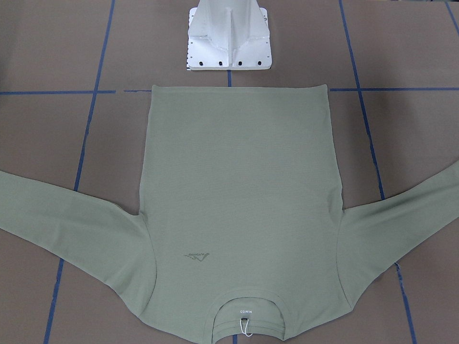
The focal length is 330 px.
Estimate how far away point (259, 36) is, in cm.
107.2
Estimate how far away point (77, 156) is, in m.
0.884
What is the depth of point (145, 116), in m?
0.949
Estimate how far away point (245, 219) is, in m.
0.832
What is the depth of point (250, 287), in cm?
75.8
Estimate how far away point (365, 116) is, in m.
0.980
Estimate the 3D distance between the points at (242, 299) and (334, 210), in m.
0.314
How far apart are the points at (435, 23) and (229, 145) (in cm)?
87.8
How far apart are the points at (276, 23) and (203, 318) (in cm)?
93.8
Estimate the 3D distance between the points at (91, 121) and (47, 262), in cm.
38.8
